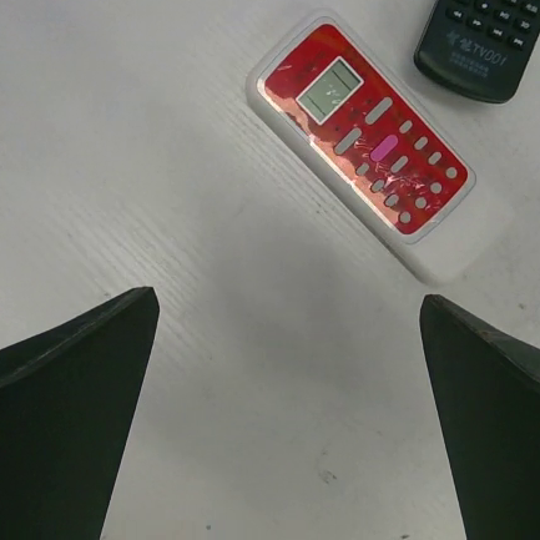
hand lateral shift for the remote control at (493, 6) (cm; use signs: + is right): +8.5
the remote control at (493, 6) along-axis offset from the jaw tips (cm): 13.4
